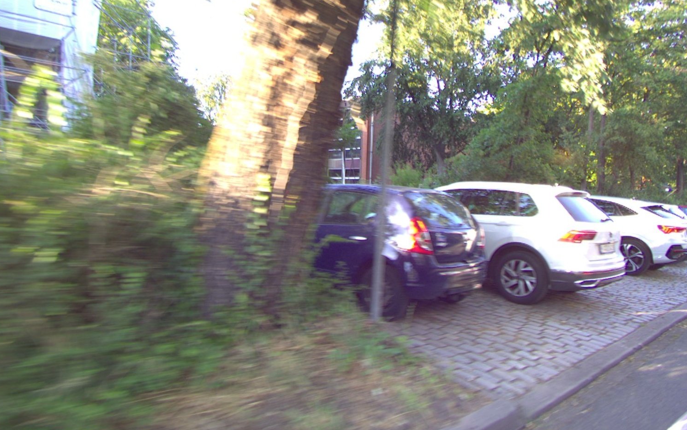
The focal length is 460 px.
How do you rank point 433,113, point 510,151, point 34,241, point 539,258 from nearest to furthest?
point 34,241 → point 539,258 → point 510,151 → point 433,113

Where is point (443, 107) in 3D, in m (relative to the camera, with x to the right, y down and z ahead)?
(5.89, -6.16, 27.46)

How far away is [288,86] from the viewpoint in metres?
3.14

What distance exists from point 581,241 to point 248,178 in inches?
190

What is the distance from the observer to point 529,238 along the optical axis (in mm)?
6475

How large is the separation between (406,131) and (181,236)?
29981 millimetres

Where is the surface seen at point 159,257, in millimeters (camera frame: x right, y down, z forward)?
(-1334, 295, 3255)

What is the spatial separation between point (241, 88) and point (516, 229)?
479cm

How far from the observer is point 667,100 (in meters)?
27.0

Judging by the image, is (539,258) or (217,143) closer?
(217,143)

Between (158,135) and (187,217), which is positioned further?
(158,135)

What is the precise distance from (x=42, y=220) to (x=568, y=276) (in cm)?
591

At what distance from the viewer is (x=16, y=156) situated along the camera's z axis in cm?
335

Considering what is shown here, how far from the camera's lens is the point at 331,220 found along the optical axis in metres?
5.79

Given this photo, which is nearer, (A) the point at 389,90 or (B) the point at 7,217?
(B) the point at 7,217

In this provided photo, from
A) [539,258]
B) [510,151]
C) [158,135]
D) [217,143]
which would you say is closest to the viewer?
[217,143]

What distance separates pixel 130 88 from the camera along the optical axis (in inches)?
224

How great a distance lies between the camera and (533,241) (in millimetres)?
6421

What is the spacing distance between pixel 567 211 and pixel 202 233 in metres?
5.08

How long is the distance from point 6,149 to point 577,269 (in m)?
6.31

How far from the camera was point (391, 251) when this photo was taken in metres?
5.10

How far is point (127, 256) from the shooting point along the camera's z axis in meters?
3.11

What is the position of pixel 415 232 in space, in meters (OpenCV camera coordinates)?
(0.78, 0.18, 5.01)
